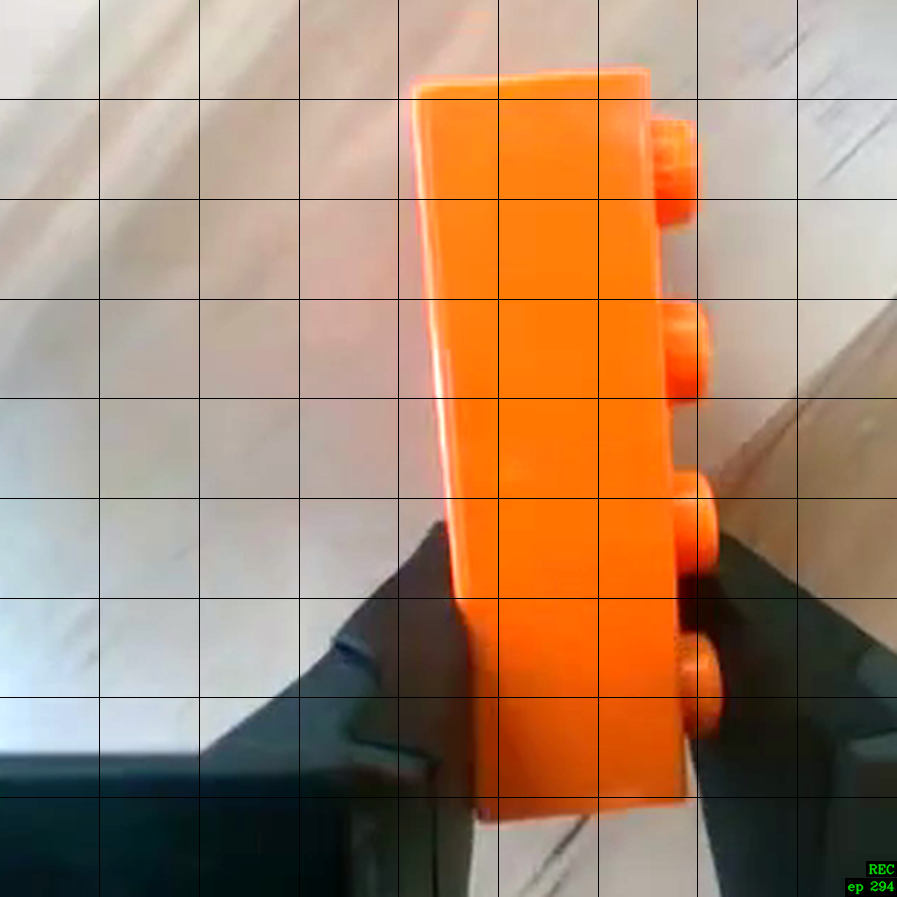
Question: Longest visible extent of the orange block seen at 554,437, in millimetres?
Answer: 65

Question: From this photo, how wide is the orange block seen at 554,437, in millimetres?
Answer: 20

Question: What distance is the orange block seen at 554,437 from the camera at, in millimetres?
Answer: 81

